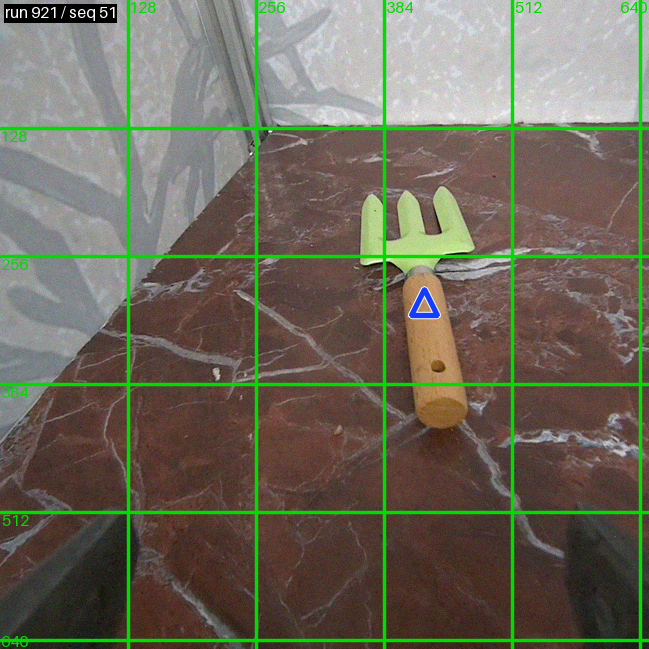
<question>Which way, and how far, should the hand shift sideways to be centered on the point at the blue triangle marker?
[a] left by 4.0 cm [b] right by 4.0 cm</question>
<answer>[b]</answer>
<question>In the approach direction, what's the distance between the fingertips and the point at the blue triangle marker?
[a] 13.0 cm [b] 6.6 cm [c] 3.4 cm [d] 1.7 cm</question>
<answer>[a]</answer>
